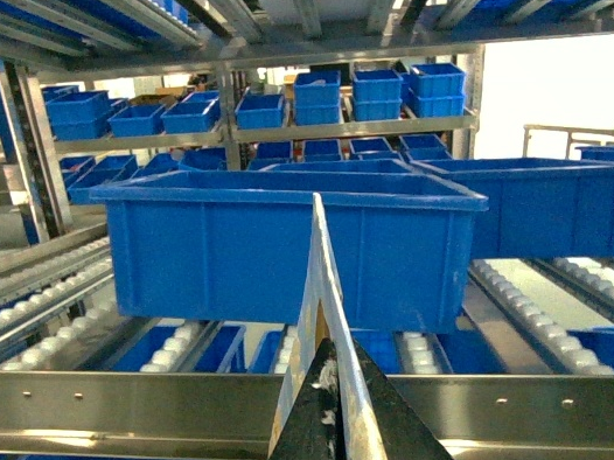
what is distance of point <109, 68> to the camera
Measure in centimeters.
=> 125.0 cm
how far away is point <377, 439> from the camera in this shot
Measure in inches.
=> 2.7 in
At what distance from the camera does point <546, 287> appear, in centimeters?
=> 86.2 cm
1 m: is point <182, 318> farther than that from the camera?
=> no
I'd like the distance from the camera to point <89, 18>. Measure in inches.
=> 38.5 in
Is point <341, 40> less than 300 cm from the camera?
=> yes
